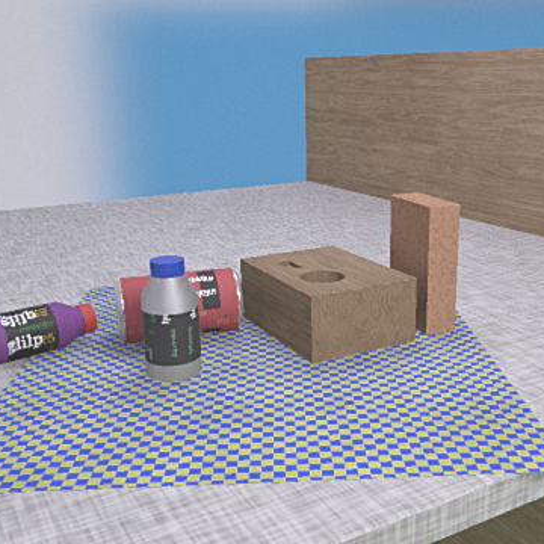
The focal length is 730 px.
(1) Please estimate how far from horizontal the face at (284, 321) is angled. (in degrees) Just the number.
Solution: 90
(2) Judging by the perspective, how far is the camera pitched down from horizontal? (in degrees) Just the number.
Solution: 15
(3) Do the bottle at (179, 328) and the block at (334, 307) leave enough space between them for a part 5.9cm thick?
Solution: Yes.
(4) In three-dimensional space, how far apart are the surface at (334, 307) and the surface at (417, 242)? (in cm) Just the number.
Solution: 12.4
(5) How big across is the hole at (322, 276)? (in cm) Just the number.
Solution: 4.5
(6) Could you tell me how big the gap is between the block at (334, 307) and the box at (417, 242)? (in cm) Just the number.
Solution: 1.8
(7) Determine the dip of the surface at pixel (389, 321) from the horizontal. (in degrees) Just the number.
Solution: 90
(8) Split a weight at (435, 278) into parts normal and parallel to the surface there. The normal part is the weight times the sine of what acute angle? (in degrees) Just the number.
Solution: 0
